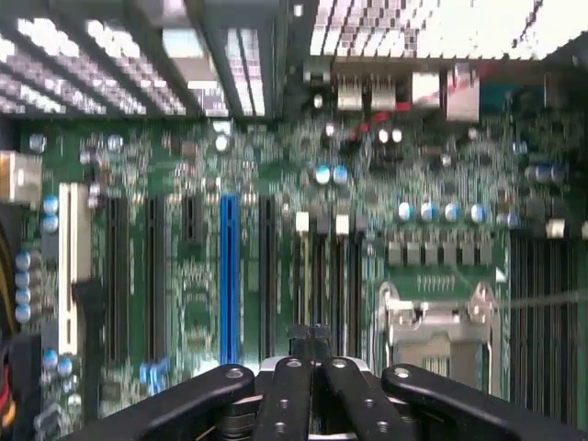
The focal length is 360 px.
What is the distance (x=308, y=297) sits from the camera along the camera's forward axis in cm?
20.1

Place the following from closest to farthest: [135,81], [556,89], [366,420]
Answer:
[366,420]
[135,81]
[556,89]

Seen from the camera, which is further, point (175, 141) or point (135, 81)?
point (175, 141)

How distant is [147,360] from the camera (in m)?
0.193

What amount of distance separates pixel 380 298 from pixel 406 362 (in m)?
0.039

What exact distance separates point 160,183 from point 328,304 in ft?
0.378

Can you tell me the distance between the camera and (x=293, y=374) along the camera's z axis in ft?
0.334

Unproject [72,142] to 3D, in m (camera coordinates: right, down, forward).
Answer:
(-0.122, -0.046, 0.199)

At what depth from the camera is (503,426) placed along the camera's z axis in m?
0.078

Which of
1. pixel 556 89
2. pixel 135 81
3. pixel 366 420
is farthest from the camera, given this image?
pixel 556 89

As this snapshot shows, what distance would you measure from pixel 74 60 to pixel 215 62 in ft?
0.166

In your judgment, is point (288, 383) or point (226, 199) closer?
point (288, 383)

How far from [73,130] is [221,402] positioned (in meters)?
0.179

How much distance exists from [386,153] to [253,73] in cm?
8.9

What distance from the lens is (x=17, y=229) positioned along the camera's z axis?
0.194m

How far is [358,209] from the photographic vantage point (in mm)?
205

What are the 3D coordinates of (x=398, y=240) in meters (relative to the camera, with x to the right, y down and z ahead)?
(0.060, 0.009, 0.205)

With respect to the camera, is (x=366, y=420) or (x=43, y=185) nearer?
(x=366, y=420)

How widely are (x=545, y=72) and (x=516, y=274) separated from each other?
4.29 inches

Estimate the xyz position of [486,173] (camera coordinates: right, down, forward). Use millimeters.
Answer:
(112, -30, 208)

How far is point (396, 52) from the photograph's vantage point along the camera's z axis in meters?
0.163

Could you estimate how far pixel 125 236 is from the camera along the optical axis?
198mm

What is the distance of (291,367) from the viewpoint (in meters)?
0.106
